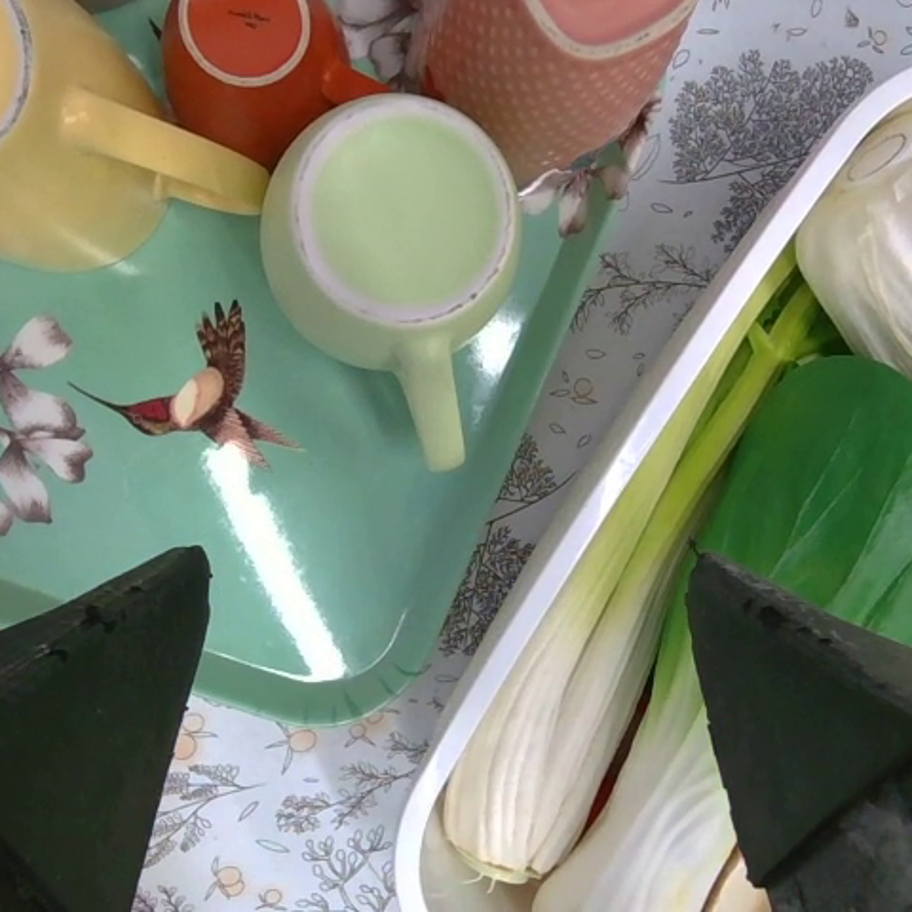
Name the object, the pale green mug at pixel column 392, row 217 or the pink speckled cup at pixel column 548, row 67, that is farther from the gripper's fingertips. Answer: the pink speckled cup
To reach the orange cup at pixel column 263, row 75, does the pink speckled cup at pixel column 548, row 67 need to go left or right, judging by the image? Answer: left
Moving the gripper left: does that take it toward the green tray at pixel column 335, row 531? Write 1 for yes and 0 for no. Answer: 1
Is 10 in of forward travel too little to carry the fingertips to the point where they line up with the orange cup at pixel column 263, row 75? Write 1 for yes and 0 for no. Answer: 0
